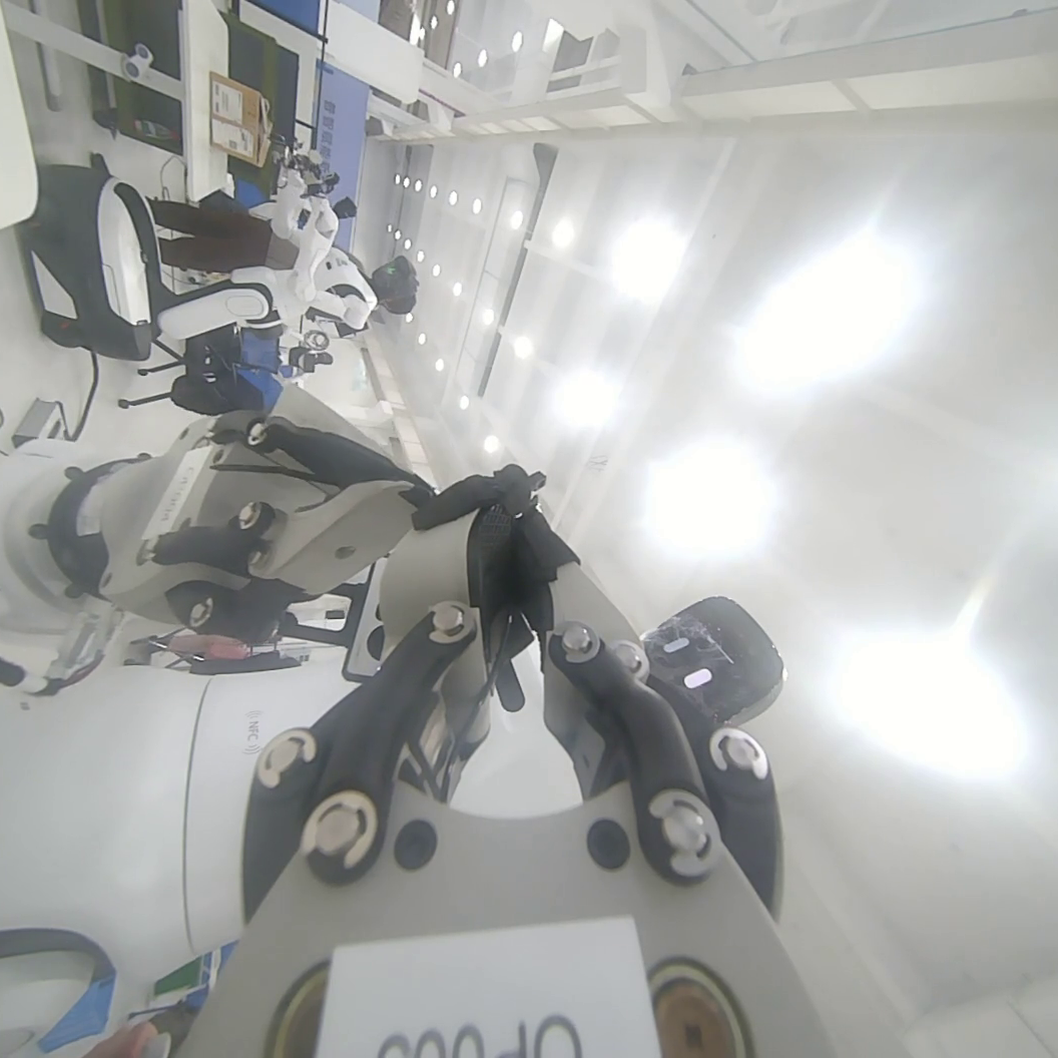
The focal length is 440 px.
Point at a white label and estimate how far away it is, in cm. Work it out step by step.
Pixel: (568, 990)
Opposite edges: (328, 987), (647, 987)
Apparent span = 647 - 328 = 319 px
True span ~ 3.6 cm
Depth = focal length * true span / apparent span = 440 * 3.6 / 319 = 5.0 cm
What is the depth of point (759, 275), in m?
2.685
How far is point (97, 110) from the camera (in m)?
2.167
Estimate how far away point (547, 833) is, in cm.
6.5
